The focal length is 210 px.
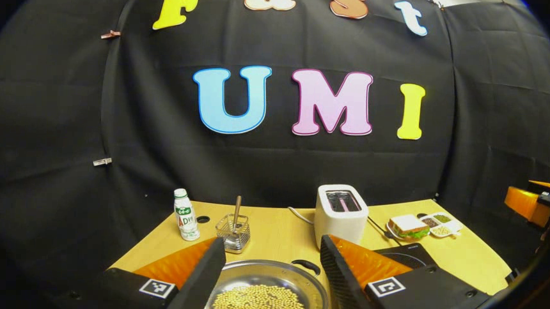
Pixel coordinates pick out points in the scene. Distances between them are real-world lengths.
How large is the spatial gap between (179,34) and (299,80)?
2.099 ft

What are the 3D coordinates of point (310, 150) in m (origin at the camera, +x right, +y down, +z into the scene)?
(0.153, -0.020, 0.872)

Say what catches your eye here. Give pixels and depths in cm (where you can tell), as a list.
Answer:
- desk (278, 234): 63.0 cm
- pot (264, 301)

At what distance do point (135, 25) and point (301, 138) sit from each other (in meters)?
1.141

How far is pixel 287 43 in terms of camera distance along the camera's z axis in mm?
769

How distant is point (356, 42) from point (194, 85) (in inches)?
30.58

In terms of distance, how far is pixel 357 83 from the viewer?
2.636 feet

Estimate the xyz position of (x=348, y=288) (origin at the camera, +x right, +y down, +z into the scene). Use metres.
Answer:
(0.037, 0.077, 0.077)

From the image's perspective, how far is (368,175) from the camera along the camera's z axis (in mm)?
897

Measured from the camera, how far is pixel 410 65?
0.778 metres

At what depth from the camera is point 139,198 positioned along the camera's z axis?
858mm

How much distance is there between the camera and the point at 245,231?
1.849ft

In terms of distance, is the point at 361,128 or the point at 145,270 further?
the point at 361,128

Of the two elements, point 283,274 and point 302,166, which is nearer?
point 283,274

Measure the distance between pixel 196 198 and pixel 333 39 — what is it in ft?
3.464

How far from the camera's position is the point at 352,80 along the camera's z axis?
80.1cm

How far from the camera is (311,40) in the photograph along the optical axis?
2.507 ft

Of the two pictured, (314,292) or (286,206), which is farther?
(286,206)
